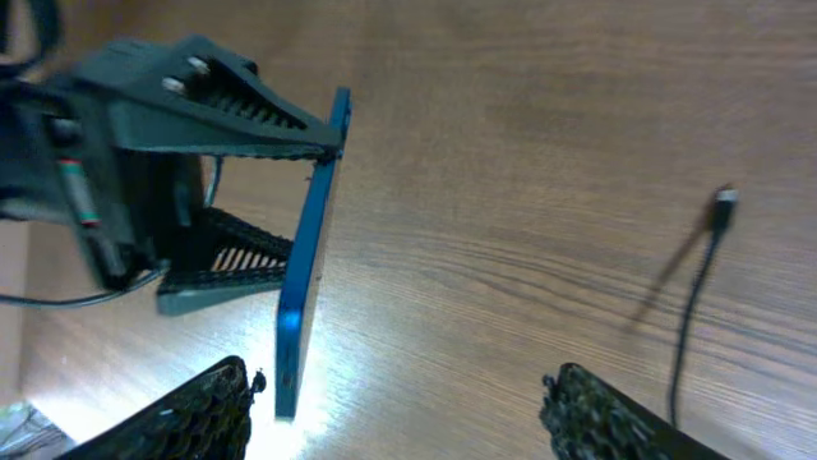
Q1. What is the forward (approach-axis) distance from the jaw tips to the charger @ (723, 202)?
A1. 15.7 cm

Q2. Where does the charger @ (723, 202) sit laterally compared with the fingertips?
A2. 18.7 cm to the right

